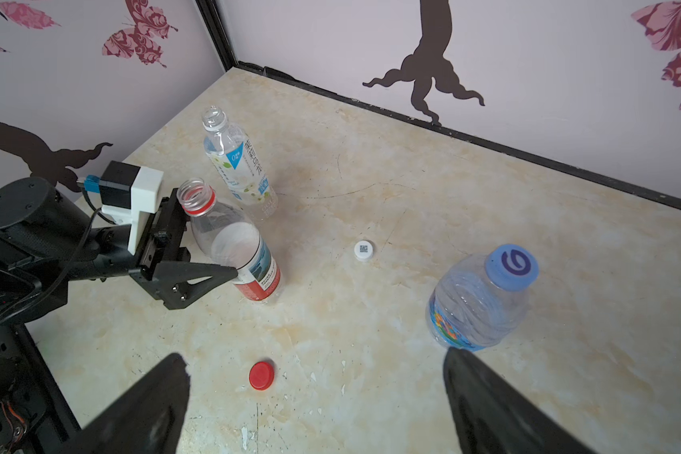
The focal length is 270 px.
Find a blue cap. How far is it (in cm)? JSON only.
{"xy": [512, 267], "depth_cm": 20.2}
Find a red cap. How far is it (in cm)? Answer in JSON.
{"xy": [260, 374], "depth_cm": 35.9}
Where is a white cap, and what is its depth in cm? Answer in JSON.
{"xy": [362, 250], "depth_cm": 42.5}
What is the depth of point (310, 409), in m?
0.338
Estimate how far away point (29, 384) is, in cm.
40.4
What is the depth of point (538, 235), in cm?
40.4
